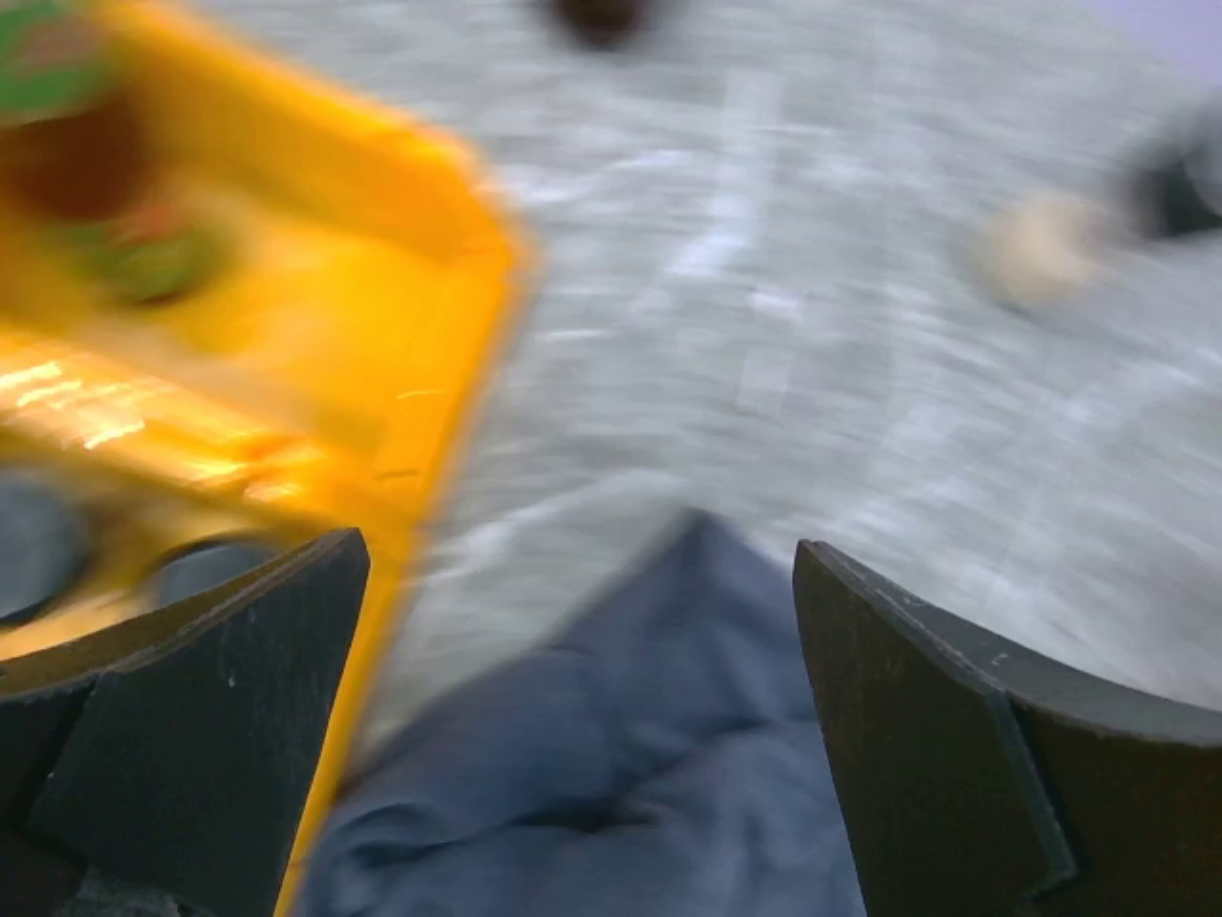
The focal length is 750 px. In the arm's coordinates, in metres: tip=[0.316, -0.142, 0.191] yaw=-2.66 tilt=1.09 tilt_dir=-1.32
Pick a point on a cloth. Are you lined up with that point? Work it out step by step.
Cloth: pixel (634, 768)
Where the gripper would land if it went straight down: (426, 566)
Error right in the picture ≈ 0.091 m
Error up in the picture ≈ -0.083 m
Picture right, in the arm's axes = (cos(yaw), sin(yaw)) = (cos(-2.66), sin(-2.66)) = (-0.886, -0.463)
Picture up, in the arm's axes = (-sin(yaw), cos(yaw)) = (0.463, -0.886)
Move = error right × picture right + error up × picture up = 0.091 × (-0.886, -0.463) + (-0.083) × (0.463, -0.886) = (-0.119, 0.031) m
New position = tip + move = (0.316, -0.142) + (-0.119, 0.031) = (0.197, -0.111) m
Length of the move = √((-0.119)² + 0.031²) = 0.123 m
Lined up (within 0.02 m)? 0.123 ≥ 0.02, so no
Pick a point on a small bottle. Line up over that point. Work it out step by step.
Small bottle: pixel (79, 157)
Where the gripper would land if it went straight down: (426, 566)
Error right in the picture ≈ -0.108 m
Error up in the picture ≈ 0.095 m
Picture right, in the arm's axes = (cos(yaw), sin(yaw)) = (cos(-2.66), sin(-2.66)) = (-0.886, -0.463)
Picture up, in the arm's axes = (-sin(yaw), cos(yaw)) = (0.463, -0.886)
Move = error right × picture right + error up × picture up = -0.108 × (-0.886, -0.463) + 0.095 × (0.463, -0.886) = (0.140, -0.034) m
New position = tip + move = (0.316, -0.142) + (0.140, -0.034) = (0.456, -0.176) m
Length of the move = √(0.140² + (-0.034)²) = 0.144 m
Lined up already (within 0.02 m)? 0.144 ≥ 0.02, so no
